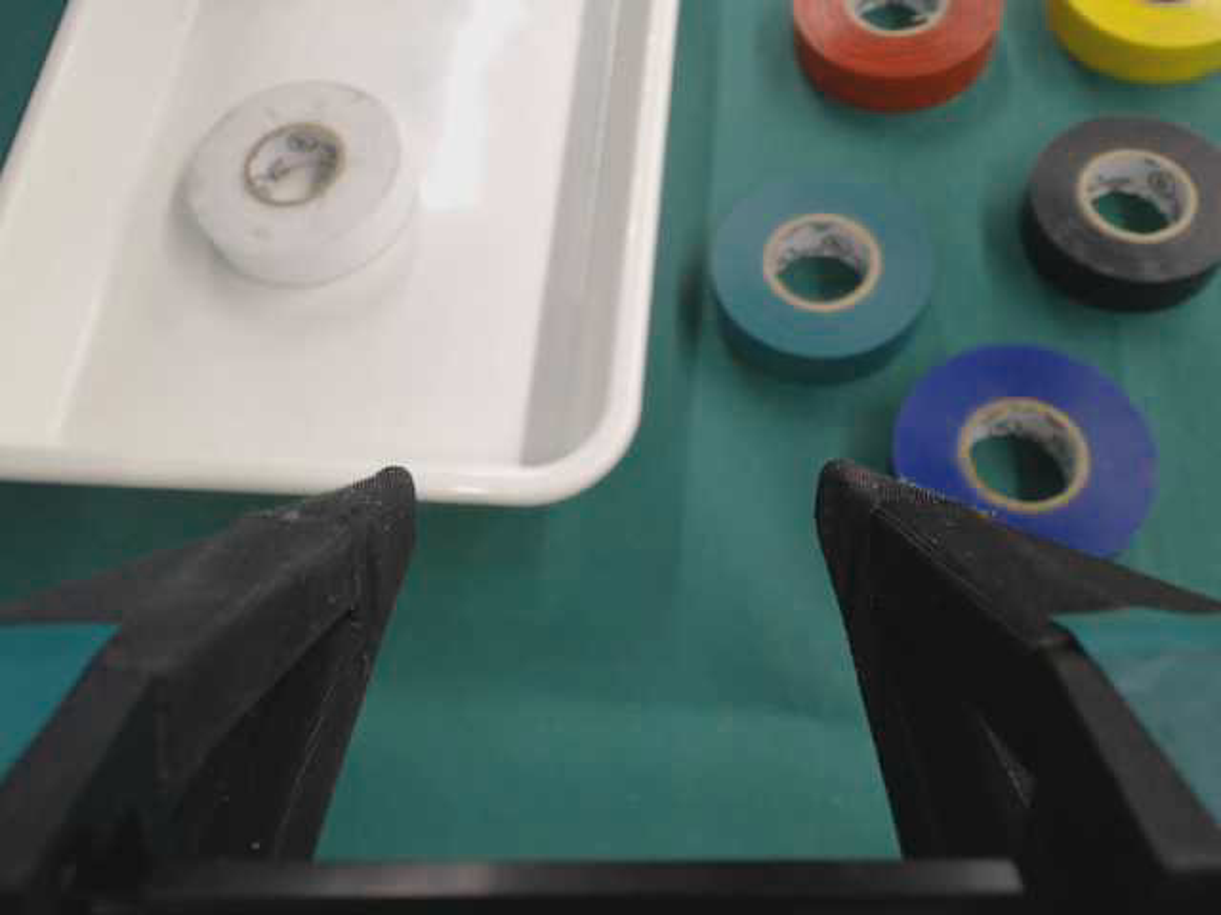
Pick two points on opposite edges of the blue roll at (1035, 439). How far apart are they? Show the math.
Actual size ≈ 7.2 cm
Opposite edges: (914, 389), (1153, 489)
Size in pixels = √((1153 - 914)² + (489 - 389)²) = 259 px
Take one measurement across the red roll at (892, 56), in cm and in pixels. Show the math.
Actual size ≈ 6.6 cm
Opposite edges: (798, 56), (989, 56)
Size in pixels = 989 - 798 = 191 px
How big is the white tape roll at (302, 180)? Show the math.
Actual size ≈ 7.4 cm
Opposite edges: (214, 243), (395, 122)
Size in pixels = √((395 - 214)² + (243 - 122)²) = 218 px
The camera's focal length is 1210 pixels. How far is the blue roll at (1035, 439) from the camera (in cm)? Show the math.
Depth = focal length × actual size / size in pixels = 1210 × 7.2 / 259 = 33.6 cm
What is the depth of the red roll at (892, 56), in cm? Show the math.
Depth = focal length × actual size / size in pixels = 1210 × 6.6 / 191 = 41.8 cm
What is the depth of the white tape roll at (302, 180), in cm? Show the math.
Depth = focal length × actual size / size in pixels = 1210 × 7.4 / 218 = 41.1 cm
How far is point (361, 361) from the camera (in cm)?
40.7
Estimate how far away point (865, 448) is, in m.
0.376
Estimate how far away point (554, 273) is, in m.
0.415
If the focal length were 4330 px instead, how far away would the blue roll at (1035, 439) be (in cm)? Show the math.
Depth = focal length × actual size / size in pixels = 4330 × 7.2 / 259 = 120.4 cm
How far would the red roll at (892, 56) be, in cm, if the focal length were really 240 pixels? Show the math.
Depth = focal length × actual size / size in pixels = 240 × 6.6 / 191 = 8.3 cm
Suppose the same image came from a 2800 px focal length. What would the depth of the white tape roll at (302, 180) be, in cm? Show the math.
Depth = focal length × actual size / size in pixels = 2800 × 7.4 / 218 = 95.0 cm
